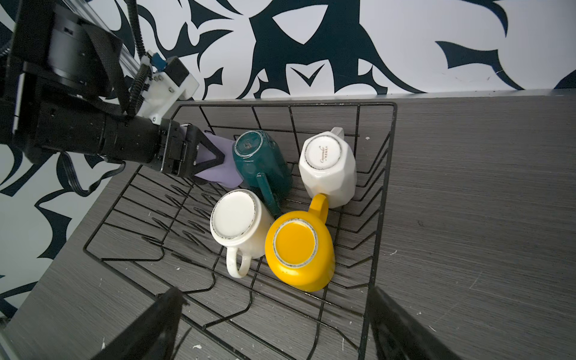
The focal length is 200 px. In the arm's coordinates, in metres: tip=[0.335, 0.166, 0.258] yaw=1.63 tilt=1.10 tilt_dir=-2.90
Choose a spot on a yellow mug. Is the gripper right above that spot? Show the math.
Yellow mug: pixel (298, 246)
Going straight down, the gripper lands at: (331, 317)
Error right in the image ≈ -0.012 m
Error up in the image ≈ 0.059 m
Image right, in the arm's axes = (cos(yaw), sin(yaw)) = (cos(1.63), sin(1.63)) = (-0.059, 0.998)
Image up, in the arm's axes = (-sin(yaw), cos(yaw)) = (-0.998, -0.059)
Move = error right × image right + error up × image up = -0.012 × (-0.059, 0.998) + 0.059 × (-0.998, -0.059) = (-0.058, -0.015) m
New position = tip + move = (0.335, 0.166) + (-0.058, -0.015) = (0.277, 0.151) m
Distance to move = √((-0.058)² + (-0.015)²) = 0.060 m
Lined up (within 0.02 m)? 0.060 ≥ 0.02, so no
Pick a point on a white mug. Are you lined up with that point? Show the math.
White mug: pixel (241, 218)
Going straight down, the gripper lands at: (331, 317)
Error right in the image ≈ -0.096 m
Error up in the image ≈ 0.111 m
Image right, in the arm's axes = (cos(yaw), sin(yaw)) = (cos(1.63), sin(1.63)) = (-0.059, 0.998)
Image up, in the arm's axes = (-sin(yaw), cos(yaw)) = (-0.998, -0.059)
Move = error right × image right + error up × image up = -0.096 × (-0.059, 0.998) + 0.111 × (-0.998, -0.059) = (-0.105, -0.102) m
New position = tip + move = (0.335, 0.166) + (-0.105, -0.102) = (0.230, 0.064) m
Distance to move = √((-0.105)² + (-0.102)²) = 0.146 m
Lined up (within 0.02 m)? 0.146 ≥ 0.02, so no
